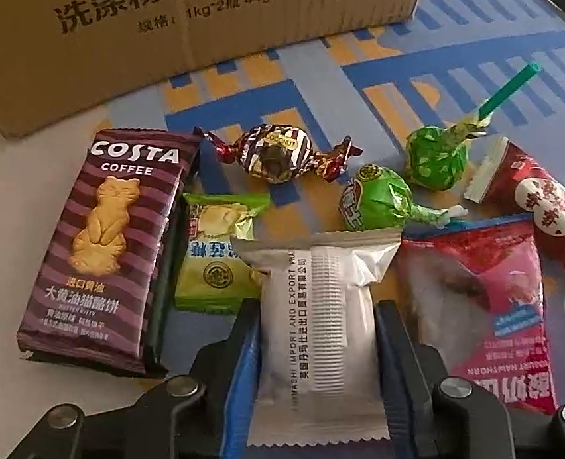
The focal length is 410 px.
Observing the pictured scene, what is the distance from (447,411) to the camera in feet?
0.231

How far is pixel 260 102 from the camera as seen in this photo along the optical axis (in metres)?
0.176

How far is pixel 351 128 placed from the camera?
168 mm

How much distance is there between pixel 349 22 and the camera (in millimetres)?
189

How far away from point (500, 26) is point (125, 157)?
0.755 ft

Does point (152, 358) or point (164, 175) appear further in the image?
point (164, 175)

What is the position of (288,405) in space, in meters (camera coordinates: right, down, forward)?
(0.001, 0.046, 0.099)

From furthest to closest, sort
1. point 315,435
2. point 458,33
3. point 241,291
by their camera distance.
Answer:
point 458,33
point 241,291
point 315,435

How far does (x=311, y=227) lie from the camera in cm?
14.7

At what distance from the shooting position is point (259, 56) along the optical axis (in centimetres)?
19.0

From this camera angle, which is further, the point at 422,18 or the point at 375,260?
the point at 422,18

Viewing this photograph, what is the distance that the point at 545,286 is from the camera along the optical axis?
0.437ft

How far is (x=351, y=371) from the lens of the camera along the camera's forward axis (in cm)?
9.9

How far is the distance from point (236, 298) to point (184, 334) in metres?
0.022

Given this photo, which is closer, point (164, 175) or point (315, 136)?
point (164, 175)

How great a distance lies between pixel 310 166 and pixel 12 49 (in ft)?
0.433

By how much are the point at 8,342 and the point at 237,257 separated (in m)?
0.098

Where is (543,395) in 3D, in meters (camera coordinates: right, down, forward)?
(0.079, 0.053, 0.099)

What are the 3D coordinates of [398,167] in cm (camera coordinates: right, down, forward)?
(4.7, -2.5, 15.9)

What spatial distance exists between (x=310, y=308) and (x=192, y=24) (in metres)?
0.130

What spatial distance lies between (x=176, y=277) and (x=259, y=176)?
0.047 metres

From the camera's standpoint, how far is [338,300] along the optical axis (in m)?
0.103

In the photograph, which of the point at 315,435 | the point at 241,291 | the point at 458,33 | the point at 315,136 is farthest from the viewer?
the point at 458,33
